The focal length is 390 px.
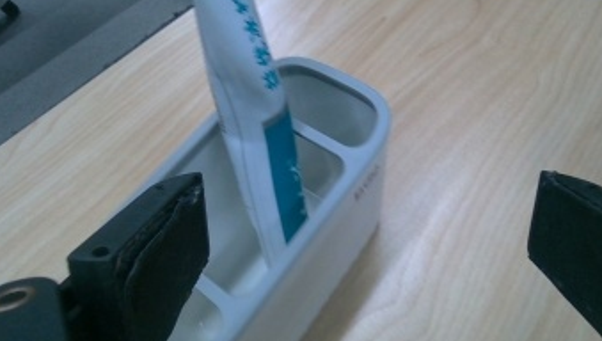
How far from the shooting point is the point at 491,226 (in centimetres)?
25.2

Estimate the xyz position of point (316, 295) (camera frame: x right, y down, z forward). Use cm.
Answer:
(0.9, 6.9, 21.3)

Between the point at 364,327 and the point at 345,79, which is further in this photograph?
the point at 364,327

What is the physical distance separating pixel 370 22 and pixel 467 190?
0.643ft

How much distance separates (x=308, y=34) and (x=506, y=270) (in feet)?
0.885

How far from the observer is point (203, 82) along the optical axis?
36.2 cm

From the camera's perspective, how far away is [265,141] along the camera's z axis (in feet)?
0.563

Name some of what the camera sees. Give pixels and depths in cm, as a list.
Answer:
- toothpaste tube [253, 123]: 16.8 cm

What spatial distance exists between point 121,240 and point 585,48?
38.8 cm

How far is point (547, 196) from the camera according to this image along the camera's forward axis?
0.082 m

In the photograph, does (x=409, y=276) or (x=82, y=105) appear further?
(x=82, y=105)

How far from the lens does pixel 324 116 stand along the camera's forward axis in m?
0.210

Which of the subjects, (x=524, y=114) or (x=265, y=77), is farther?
(x=524, y=114)

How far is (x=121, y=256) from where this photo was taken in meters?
0.064

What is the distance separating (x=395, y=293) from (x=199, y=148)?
15.0 cm

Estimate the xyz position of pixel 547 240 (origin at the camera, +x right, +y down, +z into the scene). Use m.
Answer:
(0.056, 0.016, 0.084)

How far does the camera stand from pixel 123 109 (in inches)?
14.18

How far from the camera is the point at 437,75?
0.324 m
